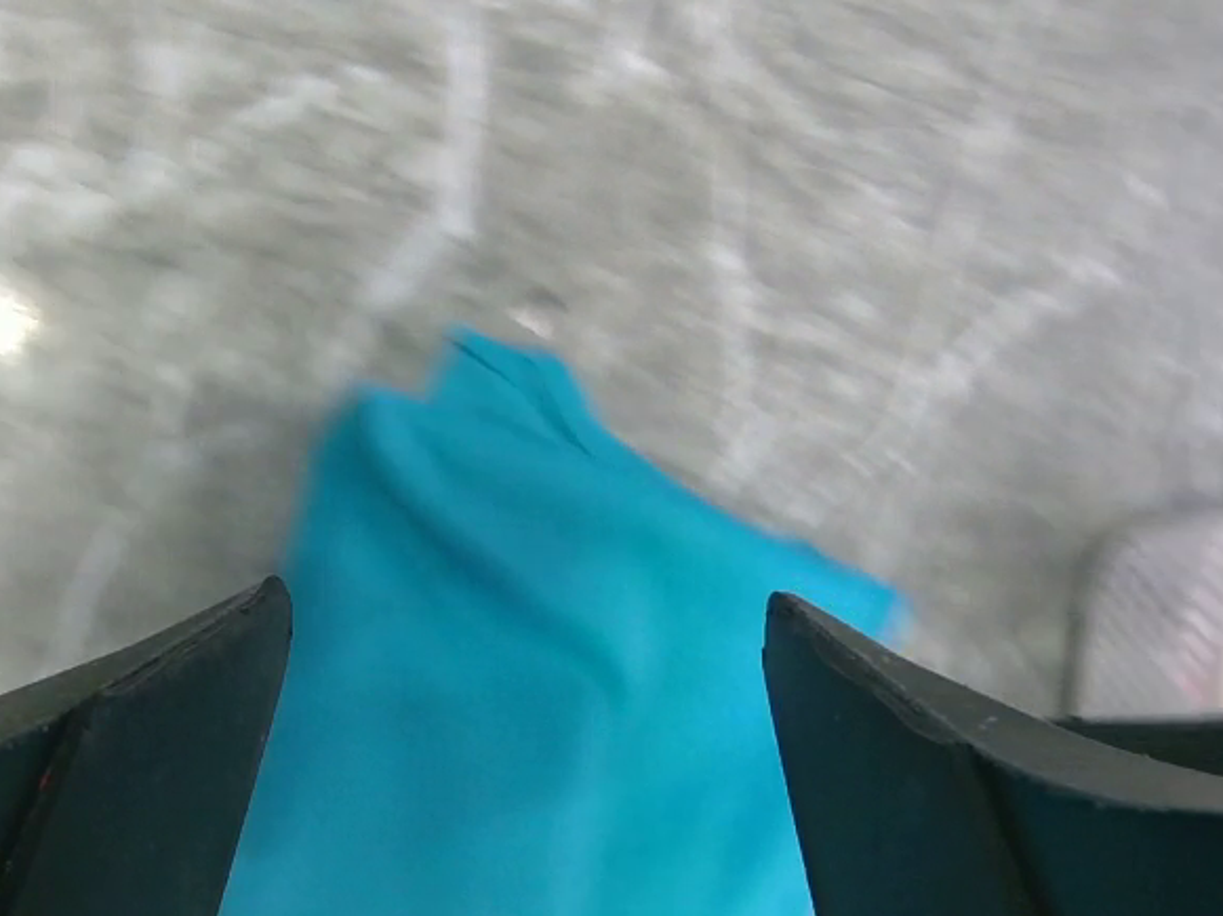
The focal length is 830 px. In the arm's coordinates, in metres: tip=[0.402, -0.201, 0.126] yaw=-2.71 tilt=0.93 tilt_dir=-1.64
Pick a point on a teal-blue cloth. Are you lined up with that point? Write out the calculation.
Teal-blue cloth: at (520, 809)
Where the gripper would land, going straight down: (358, 547)
Error right in the picture ≈ 0.044 m
Error up in the picture ≈ -0.081 m
Picture right, in the arm's axes = (cos(yaw), sin(yaw)) = (cos(-2.71), sin(-2.71)) = (-0.908, -0.418)
Picture up, in the arm's axes = (-sin(yaw), cos(yaw)) = (0.418, -0.908)
Move = error right × picture right + error up × picture up = 0.044 × (-0.908, -0.418) + (-0.081) × (0.418, -0.908) = (-0.074, 0.055) m
New position = tip + move = (0.402, -0.201) + (-0.074, 0.055) = (0.328, -0.146) m
Length of the move = √((-0.074)² + 0.055²) = 0.092 m
Lined up (within 0.02 m)? 0.092 ≥ 0.02, so no
